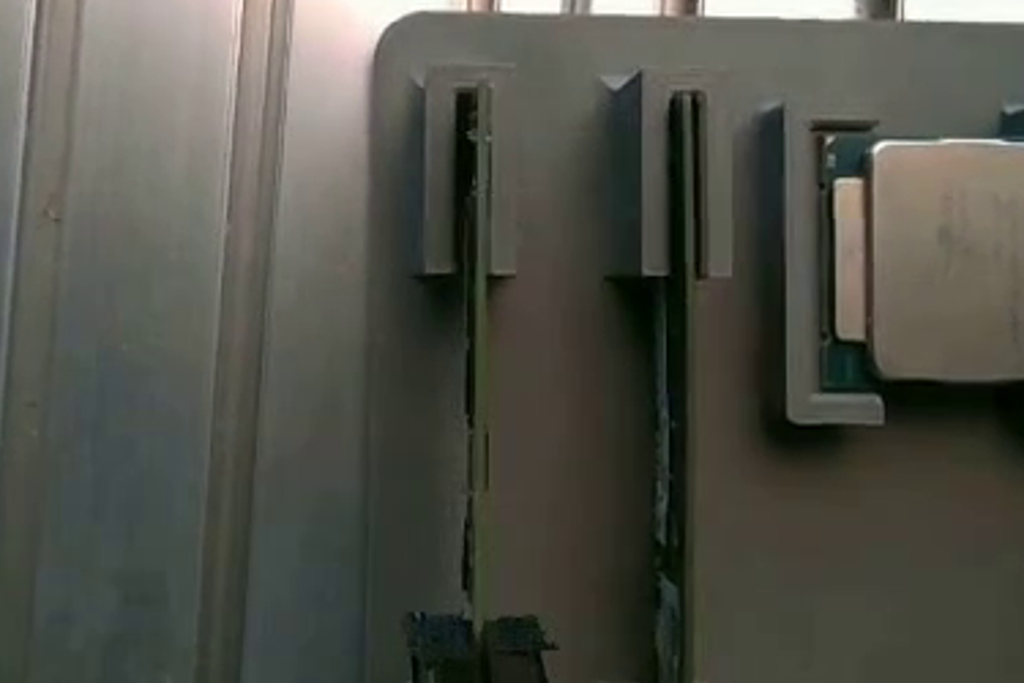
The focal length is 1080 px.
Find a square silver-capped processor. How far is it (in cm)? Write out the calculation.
Position in the image: (970, 225)
Edge pixels: (973, 140), (973, 381)
Apparent size = 381 − 140 = 241 px
True size ≈ 4.2 cm
Distance from the camera = focal length × true size / apparent size = 1080 × 4.2 / 241 = 18.8 cm
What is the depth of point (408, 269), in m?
0.202
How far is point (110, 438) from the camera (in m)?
0.203
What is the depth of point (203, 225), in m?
0.206
